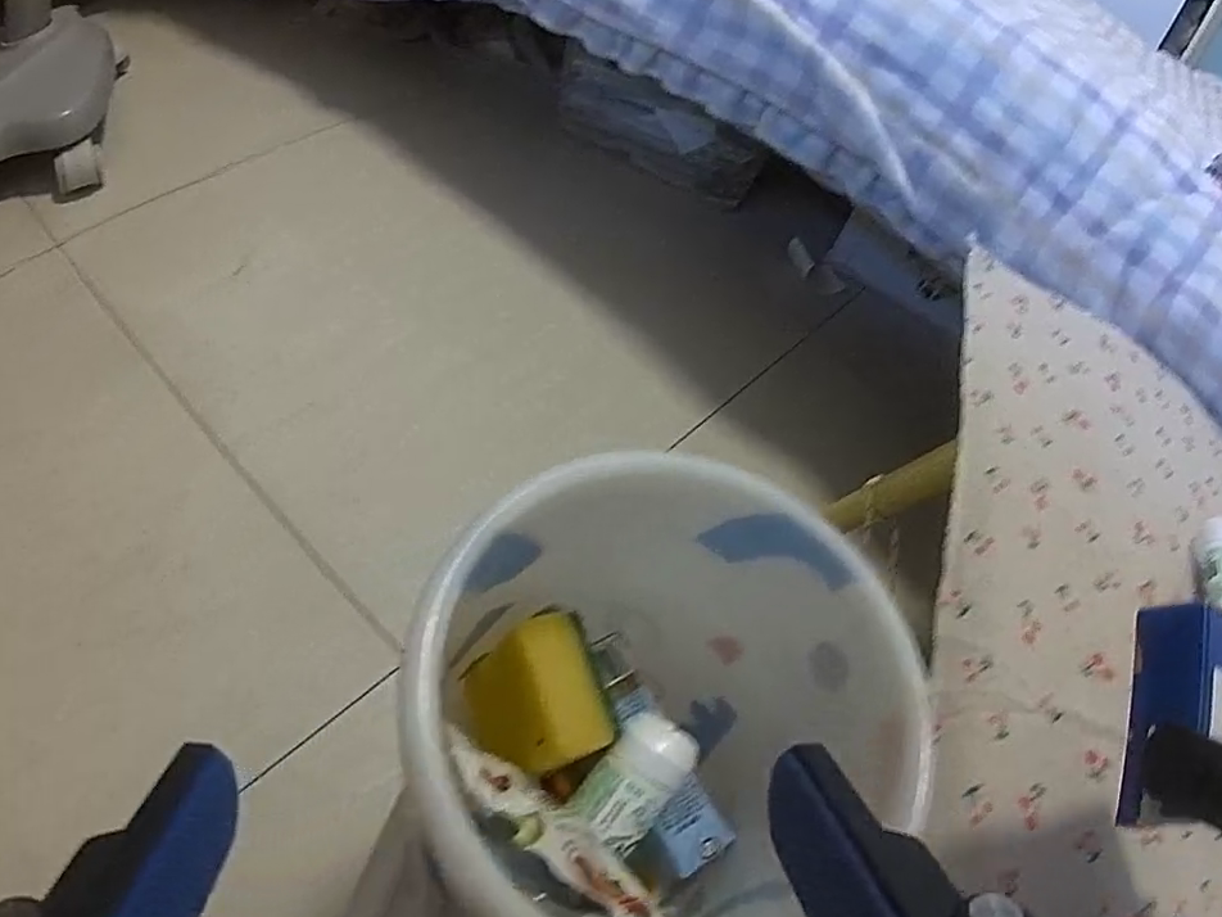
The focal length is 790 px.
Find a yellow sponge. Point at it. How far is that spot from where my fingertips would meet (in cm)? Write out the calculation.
Where the fingertips would meet: at (500, 758), depth: about 13.1 cm
Yellow sponge: at (535, 701), depth: about 30.5 cm
Ahead = object depth - fingertip depth = 30.5 - 13.1 = 17.4 cm
Right of the fingertips: about 1.3 cm
Down from the fingertips: about 2.3 cm
Total distance = sqrt(ahead^2 + right^2 + down^2) = sqrt(17.4^2 + 1.3^2 + 2.3^2) = 17.6 cm
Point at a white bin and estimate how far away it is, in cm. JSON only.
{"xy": [764, 631], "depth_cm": 32.1}
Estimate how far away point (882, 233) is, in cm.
82.2
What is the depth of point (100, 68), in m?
0.734
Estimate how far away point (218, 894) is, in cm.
44.8
